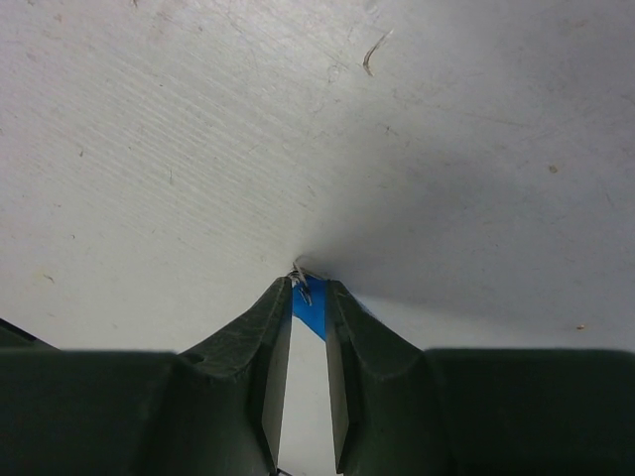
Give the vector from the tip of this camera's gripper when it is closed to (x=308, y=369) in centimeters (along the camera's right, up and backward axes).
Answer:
(-0.1, -5.2, -6.0)

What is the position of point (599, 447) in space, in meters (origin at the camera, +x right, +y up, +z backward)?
(0.021, -0.016, -0.029)

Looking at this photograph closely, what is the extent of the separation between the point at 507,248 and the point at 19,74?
0.174 meters

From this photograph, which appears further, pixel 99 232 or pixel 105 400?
pixel 99 232

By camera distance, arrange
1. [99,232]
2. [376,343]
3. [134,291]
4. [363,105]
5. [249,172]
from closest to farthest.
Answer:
[376,343]
[363,105]
[249,172]
[99,232]
[134,291]

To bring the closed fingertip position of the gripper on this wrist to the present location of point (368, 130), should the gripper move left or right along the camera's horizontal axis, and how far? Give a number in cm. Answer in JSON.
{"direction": "right", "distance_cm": 1.8}

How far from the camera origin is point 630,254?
4.36 inches

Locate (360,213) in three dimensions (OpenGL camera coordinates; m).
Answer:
(0.015, 0.008, -0.129)

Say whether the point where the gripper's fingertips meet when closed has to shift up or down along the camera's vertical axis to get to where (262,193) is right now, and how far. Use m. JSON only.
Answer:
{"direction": "up", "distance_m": 0.034}

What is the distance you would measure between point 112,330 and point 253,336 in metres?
0.206

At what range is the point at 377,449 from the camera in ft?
0.179

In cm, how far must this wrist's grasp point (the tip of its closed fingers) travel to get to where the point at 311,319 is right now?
1.9

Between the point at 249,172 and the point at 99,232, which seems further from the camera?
the point at 99,232

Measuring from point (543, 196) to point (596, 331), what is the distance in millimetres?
61

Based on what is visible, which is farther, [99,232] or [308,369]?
[308,369]

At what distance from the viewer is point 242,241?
0.156 m

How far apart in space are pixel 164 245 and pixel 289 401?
130 mm

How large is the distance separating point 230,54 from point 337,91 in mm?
32

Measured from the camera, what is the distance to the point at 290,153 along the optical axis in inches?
4.82

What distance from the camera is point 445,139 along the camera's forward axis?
0.105m

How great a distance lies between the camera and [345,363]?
6.7 centimetres

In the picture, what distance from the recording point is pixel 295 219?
0.459ft

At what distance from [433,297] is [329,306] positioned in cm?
4.9

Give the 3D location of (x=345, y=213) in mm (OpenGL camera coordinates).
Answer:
(10, 8, -131)

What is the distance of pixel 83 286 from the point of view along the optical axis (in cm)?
22.1

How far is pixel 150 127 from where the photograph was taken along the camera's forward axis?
132 millimetres

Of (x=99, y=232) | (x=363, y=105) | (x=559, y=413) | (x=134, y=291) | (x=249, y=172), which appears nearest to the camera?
(x=559, y=413)
